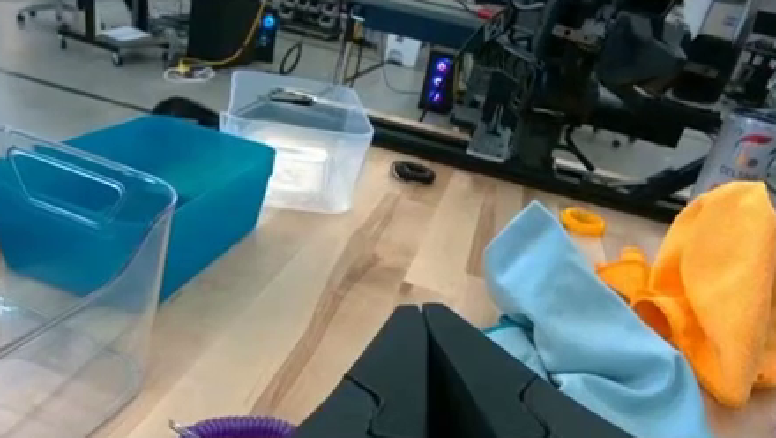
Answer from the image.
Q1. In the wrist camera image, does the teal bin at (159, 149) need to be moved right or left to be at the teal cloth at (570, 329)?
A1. right

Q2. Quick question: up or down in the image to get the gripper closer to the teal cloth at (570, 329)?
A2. down

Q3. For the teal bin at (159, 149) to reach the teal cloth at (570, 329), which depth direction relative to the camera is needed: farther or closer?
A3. closer

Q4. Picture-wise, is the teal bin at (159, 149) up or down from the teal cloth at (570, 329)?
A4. up

